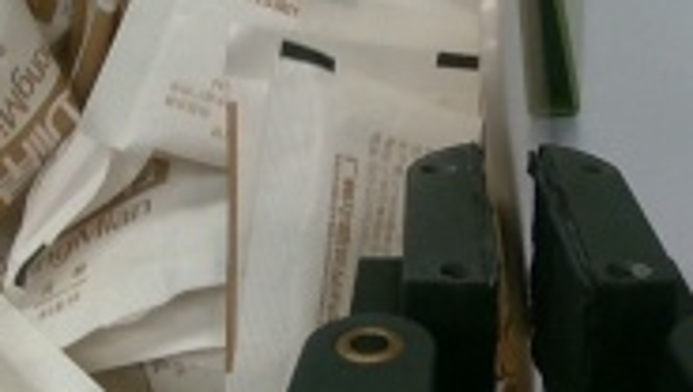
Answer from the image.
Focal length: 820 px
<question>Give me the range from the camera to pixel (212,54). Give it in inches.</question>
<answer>Roughly 5.9 in.</answer>
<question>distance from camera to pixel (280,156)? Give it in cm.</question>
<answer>Depth: 13.3 cm.</answer>
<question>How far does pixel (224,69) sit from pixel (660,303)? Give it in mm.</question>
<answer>Best guess: 86 mm.</answer>
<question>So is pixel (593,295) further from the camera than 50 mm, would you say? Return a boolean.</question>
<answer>True</answer>
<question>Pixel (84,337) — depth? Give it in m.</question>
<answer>Around 0.151 m.</answer>
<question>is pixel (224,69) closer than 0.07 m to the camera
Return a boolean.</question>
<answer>False</answer>
